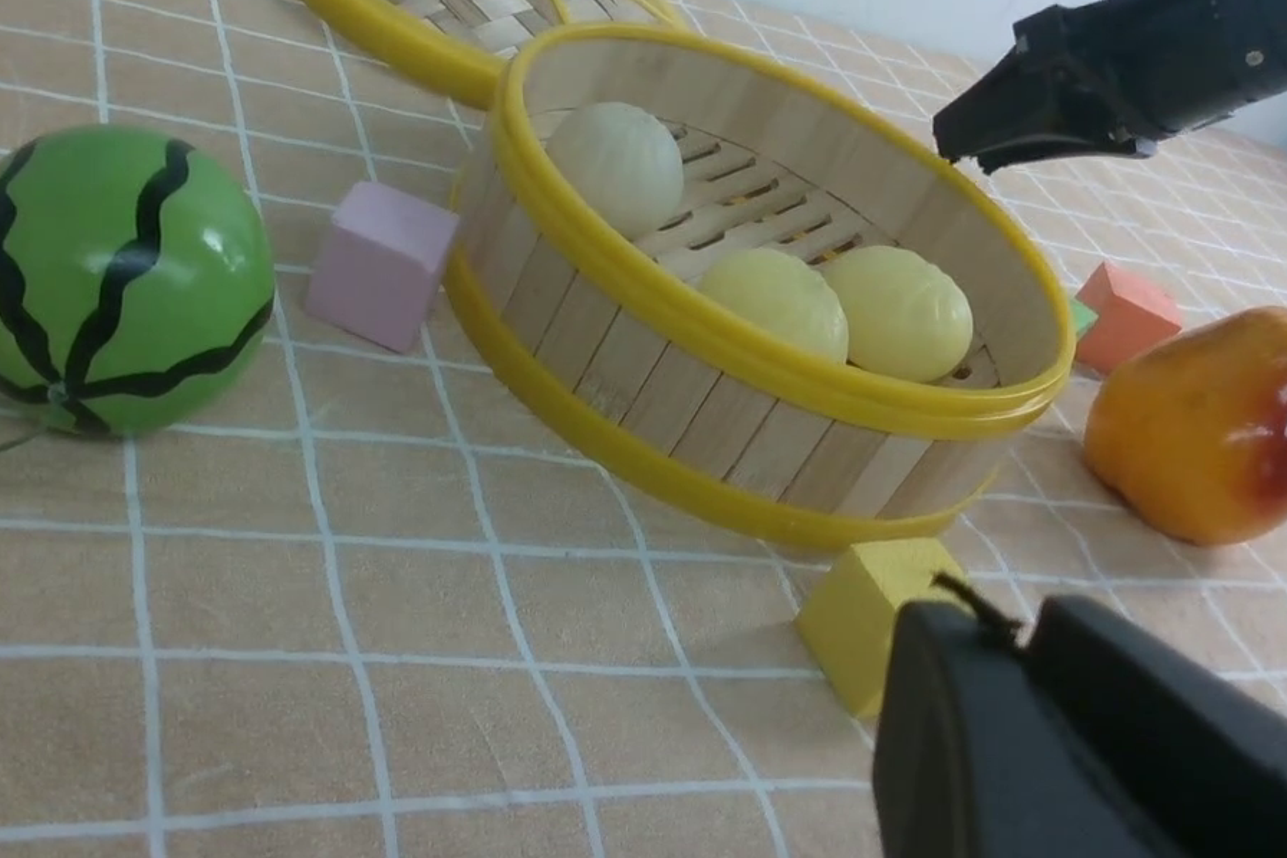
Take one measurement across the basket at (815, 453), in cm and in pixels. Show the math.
True span ≈ 19.3 cm
Edges: (478, 145), (1010, 443)
Apparent span = √((1010 - 478)² + (443 - 145)²) = 610 px
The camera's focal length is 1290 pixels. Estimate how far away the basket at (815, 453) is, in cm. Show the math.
Depth = focal length × true span / apparent span = 1290 × 19.3 / 610 = 40.8 cm
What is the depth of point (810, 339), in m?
0.40
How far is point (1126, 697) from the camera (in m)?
0.10
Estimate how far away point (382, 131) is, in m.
0.51
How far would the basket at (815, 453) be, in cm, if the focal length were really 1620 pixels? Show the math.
Depth = focal length × true span / apparent span = 1620 × 19.3 / 610 = 51.3 cm
